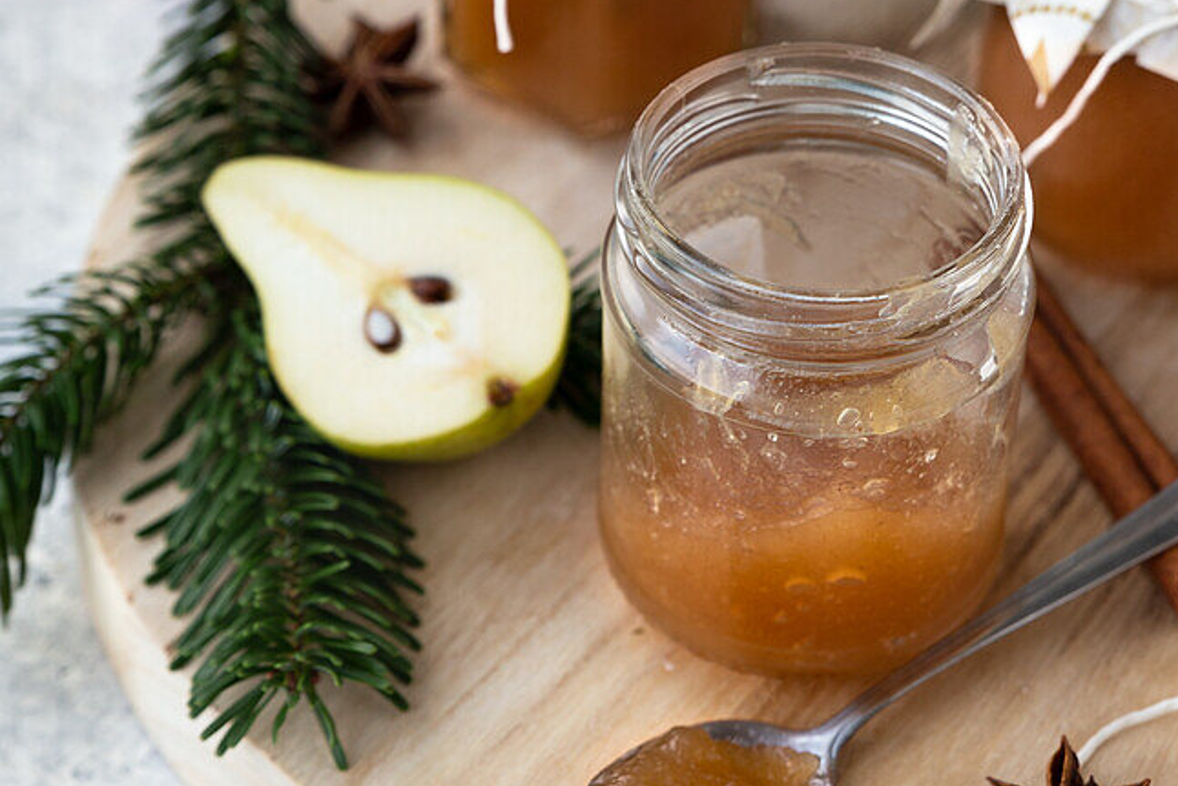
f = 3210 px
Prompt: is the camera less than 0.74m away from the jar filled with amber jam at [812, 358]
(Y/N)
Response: Y

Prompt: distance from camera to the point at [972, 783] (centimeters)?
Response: around 54.8cm

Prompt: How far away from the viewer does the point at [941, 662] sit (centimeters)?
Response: around 55.6cm

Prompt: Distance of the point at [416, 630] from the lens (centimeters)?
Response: around 56.9cm

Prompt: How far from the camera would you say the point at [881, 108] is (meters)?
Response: around 0.568m

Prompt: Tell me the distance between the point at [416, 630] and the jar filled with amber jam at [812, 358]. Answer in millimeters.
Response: around 96mm

